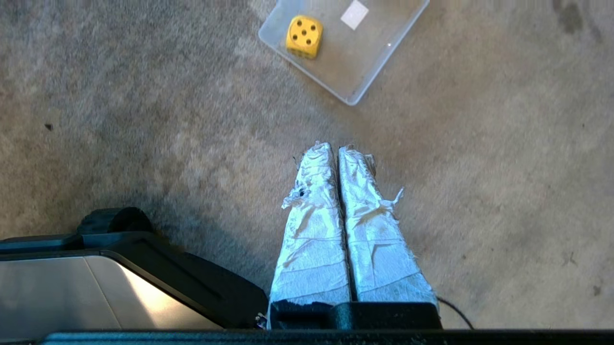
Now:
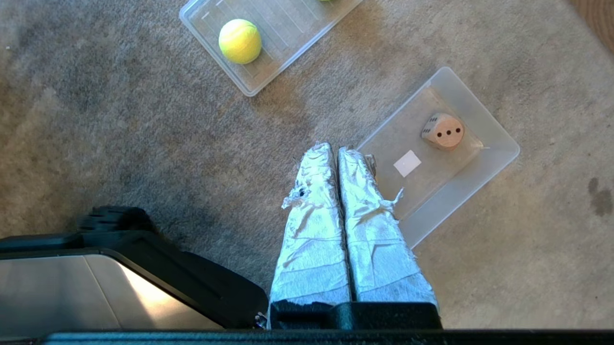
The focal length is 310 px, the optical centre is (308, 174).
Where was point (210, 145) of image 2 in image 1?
[150, 35]
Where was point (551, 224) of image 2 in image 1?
[520, 53]
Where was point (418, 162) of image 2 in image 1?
[366, 10]
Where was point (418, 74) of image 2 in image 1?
out of view
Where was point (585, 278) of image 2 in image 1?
[568, 107]
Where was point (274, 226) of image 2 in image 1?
[231, 108]
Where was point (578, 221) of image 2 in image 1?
[548, 45]
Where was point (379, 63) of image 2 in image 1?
out of view
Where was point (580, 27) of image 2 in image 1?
out of view
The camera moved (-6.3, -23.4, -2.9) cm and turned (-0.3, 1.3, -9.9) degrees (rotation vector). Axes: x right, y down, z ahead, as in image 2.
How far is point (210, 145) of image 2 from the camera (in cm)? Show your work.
In image 1: (150, 35)
Lens distortion: small
Corrected for the turn = (150, 35) rotated by (0.3, -1.3, 9.9) degrees = (168, 5)
Shift in y = 5 - 145 = -140 px
Pixels from centre = 5 - 174 = -169 px
Depth = (focal length * move down - pixels from centre * move ahead) / shift = (310 * (-23.4) - (-169) * (-2.9)) / (-140) = (-7254 - 490.1) / (-140) = -7744.1 / (-140) = 55.3 cm
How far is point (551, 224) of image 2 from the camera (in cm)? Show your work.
In image 1: (520, 53)
Lens distortion: small
Corrected for the turn = (520, 53) rotated by (0.3, -1.3, 9.9) degrees = (528, 90)
Shift in y = 90 - 224 = -134 px
Pixels from centre = 90 - 174 = -84 px
Depth = (focal length * move down - pixels from centre * move ahead) / shift = (310 * (-23.4) - (-84) * (-2.9)) / (-134) = (-7254 - 243.6) / (-134) = -7497.6 / (-134) = 56.0 cm
